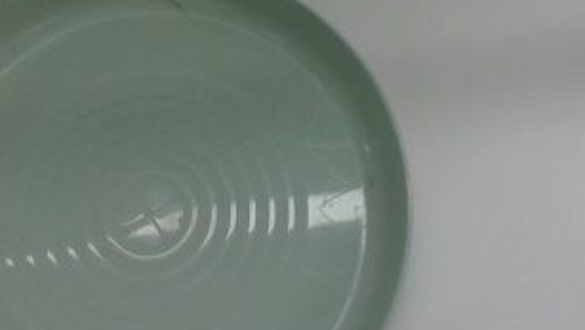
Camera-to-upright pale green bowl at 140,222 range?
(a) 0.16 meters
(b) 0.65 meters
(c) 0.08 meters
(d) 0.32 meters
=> (d) 0.32 meters
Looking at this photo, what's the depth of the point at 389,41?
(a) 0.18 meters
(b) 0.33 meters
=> (b) 0.33 meters
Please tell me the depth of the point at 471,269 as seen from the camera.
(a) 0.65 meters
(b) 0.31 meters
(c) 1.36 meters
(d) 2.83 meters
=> (b) 0.31 meters
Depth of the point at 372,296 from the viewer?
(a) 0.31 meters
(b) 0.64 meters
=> (a) 0.31 meters
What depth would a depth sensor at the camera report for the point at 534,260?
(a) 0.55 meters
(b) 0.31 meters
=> (b) 0.31 meters
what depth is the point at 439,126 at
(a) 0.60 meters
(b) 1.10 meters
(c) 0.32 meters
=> (c) 0.32 meters
